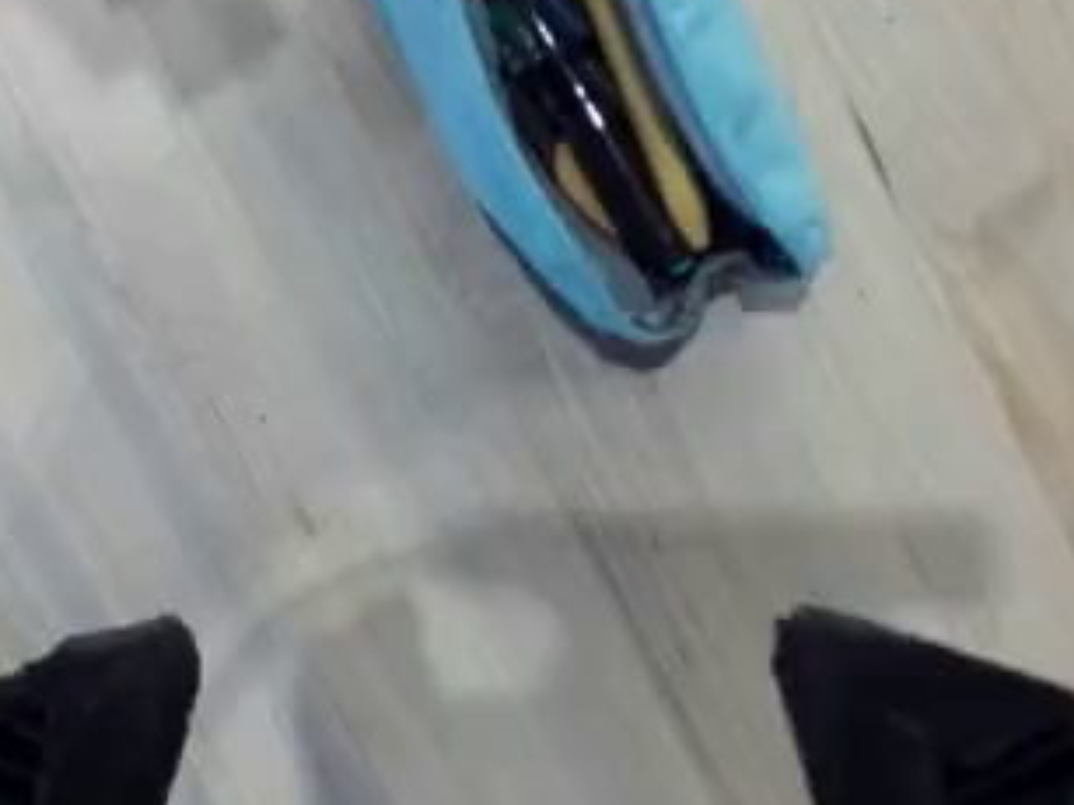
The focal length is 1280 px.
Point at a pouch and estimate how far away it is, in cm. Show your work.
Location: (488, 75)
Opposite edges: (459, 176), (753, 46)
Span in pixels = √((753 - 459)² + (176 - 46)²) = 321 px
True span ≈ 7.9 cm
Depth = focal length × true span / span in pixels = 1280 × 7.9 / 321 = 31.5 cm
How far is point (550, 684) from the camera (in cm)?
41.3
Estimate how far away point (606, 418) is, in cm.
40.5
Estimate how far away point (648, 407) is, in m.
0.404
